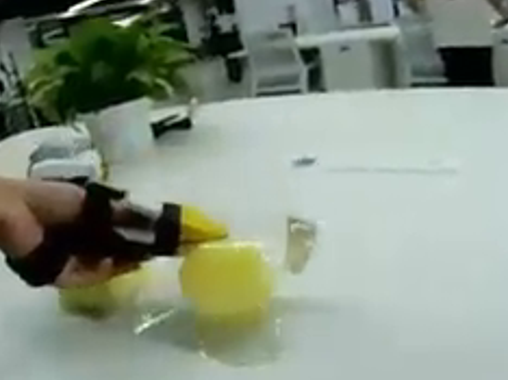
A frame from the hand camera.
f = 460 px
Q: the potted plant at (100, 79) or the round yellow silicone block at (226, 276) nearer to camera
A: round yellow silicone block
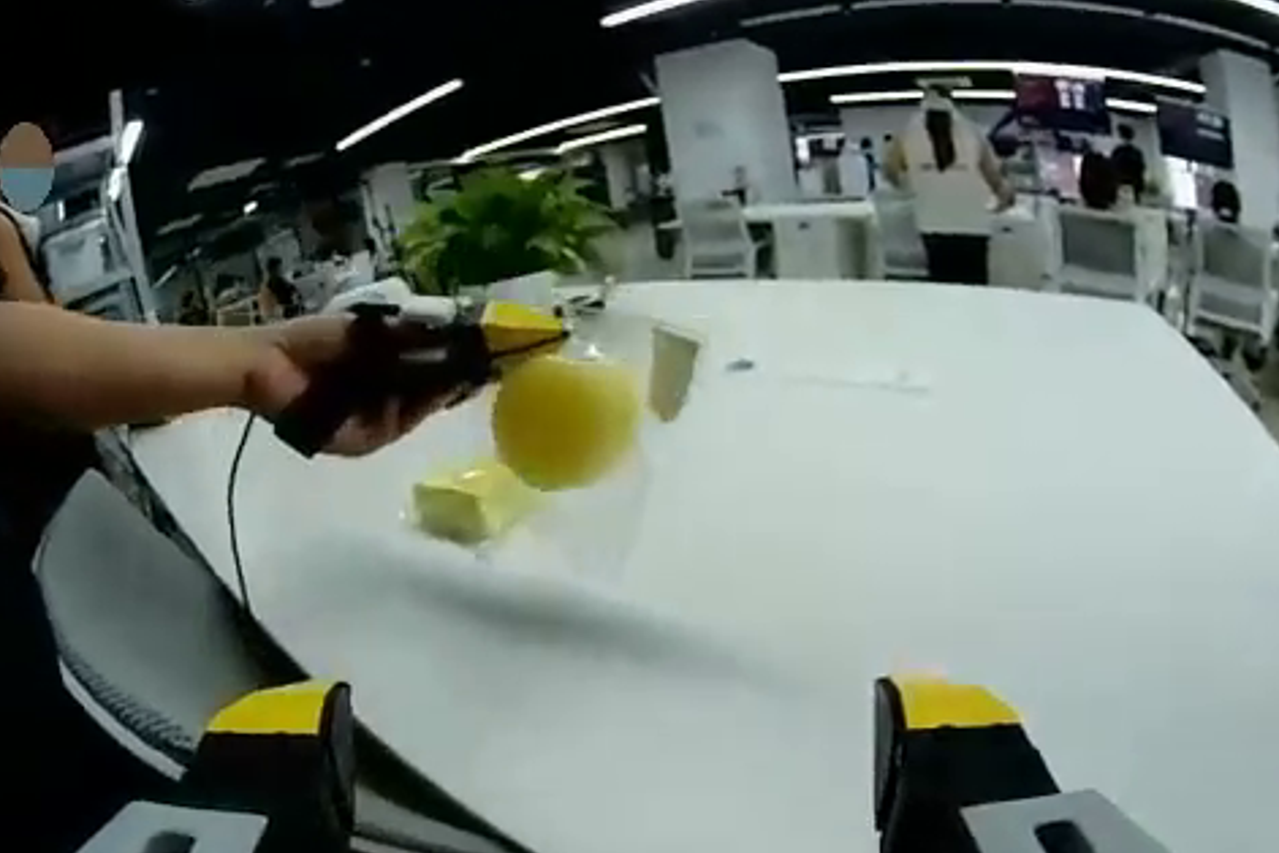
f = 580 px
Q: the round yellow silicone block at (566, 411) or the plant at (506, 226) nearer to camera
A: round yellow silicone block
